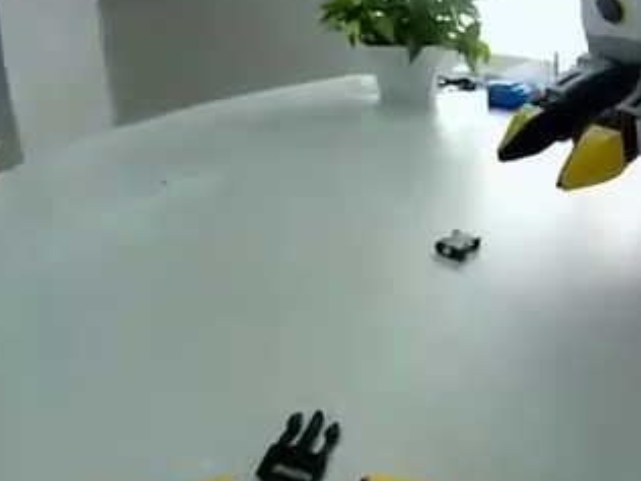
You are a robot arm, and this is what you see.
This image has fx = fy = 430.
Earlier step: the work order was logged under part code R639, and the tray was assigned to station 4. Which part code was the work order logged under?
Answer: The work order was logged under part code R639.
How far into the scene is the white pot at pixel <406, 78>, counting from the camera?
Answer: 82.1 centimetres
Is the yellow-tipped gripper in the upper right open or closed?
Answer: Open, with nothing between its fingers.
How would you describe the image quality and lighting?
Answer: The image is somewhat soft and low in detail, with bright light from the back right glaring off the tabletop.
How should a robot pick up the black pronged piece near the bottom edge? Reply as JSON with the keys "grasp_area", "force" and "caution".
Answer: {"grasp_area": "the wide base", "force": "gentle", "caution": "avoid bending the prongs"}
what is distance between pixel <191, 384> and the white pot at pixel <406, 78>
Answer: 79.6 centimetres
